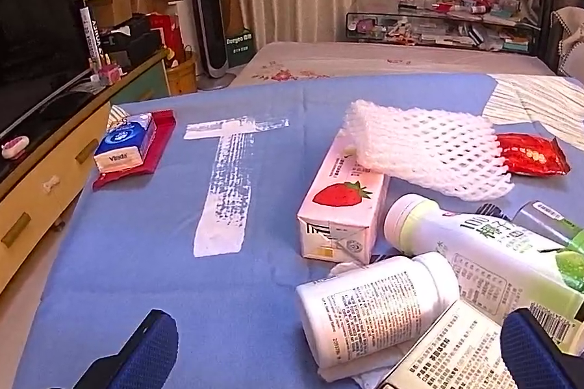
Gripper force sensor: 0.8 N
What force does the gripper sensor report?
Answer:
0.8 N
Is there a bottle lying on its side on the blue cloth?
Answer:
Yes, there is a bottle lying on its side on the cloth.
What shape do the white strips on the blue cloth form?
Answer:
The white strips form a T shape.
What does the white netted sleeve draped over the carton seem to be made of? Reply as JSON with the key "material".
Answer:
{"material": "foam"}
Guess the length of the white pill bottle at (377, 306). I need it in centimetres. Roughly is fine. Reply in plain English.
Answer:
The actual length of the white pill bottle at (377, 306) is close to 8 centimeters.
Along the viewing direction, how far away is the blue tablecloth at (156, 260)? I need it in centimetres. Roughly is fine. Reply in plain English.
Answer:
Looking through the camera, the blue tablecloth at (156, 260) is about 28 centimeters away.
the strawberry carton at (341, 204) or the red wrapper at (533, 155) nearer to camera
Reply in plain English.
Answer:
Between the strawberry carton at (341, 204) and the red wrapper at (533, 155), the one closer to the camera is the strawberry carton.
